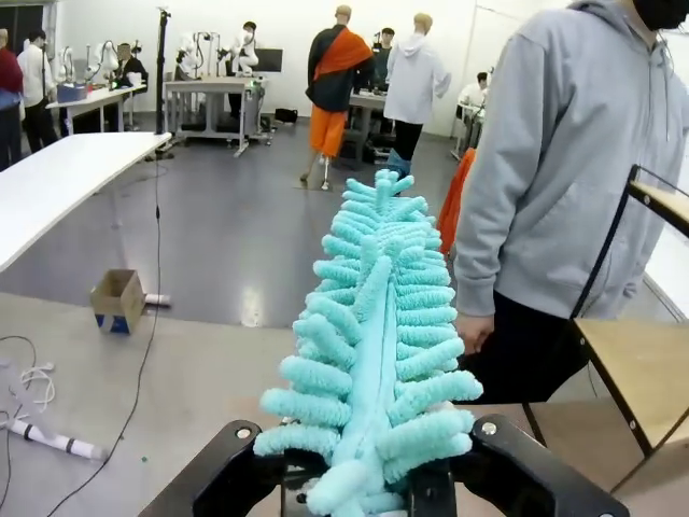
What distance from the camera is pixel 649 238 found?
0.676 m

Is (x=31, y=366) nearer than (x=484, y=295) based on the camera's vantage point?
No

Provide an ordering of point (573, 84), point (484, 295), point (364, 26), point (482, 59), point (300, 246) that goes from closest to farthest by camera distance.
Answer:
1. point (573, 84)
2. point (484, 295)
3. point (300, 246)
4. point (364, 26)
5. point (482, 59)

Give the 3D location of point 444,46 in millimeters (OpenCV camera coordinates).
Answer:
(1717, -3770, 5897)

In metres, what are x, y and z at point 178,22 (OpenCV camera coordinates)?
(-2.620, -3.803, 4.900)

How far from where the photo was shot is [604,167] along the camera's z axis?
1.782 feet

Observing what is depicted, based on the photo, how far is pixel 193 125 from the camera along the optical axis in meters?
4.916

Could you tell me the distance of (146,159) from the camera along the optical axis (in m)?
4.067

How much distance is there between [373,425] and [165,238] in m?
2.835

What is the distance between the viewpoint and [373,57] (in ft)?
10.555

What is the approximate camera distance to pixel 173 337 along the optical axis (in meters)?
1.763

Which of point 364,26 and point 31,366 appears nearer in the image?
point 31,366

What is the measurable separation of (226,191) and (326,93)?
1.307 metres

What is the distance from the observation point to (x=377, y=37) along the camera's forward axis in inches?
201.40

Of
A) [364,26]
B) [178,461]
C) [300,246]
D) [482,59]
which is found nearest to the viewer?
[178,461]

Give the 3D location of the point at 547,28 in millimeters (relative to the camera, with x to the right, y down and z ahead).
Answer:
(335, -391, 500)

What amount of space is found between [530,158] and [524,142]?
0.030 m

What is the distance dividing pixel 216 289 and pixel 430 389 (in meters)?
2.222

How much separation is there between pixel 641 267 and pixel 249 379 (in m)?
1.505

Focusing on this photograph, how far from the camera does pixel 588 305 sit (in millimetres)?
642

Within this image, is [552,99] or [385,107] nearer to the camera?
[552,99]

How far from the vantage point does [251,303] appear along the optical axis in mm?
2120

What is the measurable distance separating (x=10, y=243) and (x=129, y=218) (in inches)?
92.88
